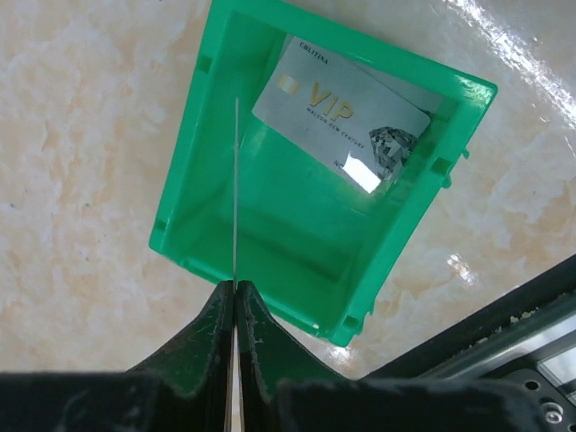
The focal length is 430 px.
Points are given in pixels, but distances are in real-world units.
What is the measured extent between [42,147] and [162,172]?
0.109 m

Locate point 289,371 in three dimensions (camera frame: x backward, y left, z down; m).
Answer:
(-0.073, 0.000, 0.027)

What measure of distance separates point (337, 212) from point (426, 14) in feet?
0.398

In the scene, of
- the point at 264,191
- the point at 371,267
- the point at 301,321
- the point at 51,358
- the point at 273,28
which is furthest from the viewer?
the point at 51,358

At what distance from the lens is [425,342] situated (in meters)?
0.308

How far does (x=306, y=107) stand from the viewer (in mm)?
248

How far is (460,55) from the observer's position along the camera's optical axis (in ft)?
0.780

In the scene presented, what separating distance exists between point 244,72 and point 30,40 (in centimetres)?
18.4

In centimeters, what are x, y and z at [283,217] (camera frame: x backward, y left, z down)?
(-29.6, 0.4, 0.1)

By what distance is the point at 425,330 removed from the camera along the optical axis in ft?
0.992

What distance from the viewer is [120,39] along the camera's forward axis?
0.280 meters

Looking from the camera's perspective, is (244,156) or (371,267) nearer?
(371,267)

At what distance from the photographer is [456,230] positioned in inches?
10.70

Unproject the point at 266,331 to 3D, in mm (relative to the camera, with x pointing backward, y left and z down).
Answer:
(-94, 5, 25)

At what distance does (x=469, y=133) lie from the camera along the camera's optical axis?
0.579 feet

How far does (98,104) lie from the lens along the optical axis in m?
0.302

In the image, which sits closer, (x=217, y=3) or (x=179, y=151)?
(x=217, y=3)

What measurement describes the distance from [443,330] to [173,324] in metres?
0.212

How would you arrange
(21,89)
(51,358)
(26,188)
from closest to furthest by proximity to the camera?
(21,89)
(26,188)
(51,358)

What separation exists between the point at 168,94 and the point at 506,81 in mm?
200

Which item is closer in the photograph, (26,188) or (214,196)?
(214,196)

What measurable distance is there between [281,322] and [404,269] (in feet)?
0.330

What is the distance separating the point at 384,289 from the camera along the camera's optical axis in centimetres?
29.9
